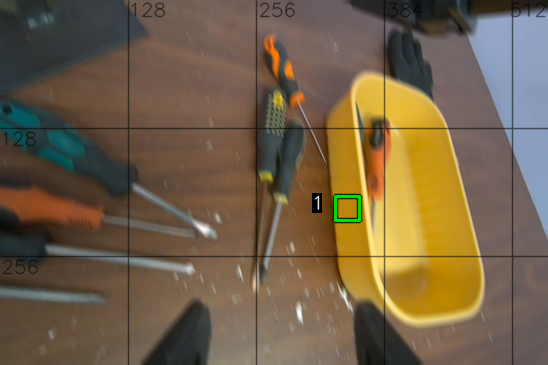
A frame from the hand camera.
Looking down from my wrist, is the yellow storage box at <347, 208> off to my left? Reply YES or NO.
NO
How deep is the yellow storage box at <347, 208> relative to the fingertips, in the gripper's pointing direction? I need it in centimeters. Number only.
16.1
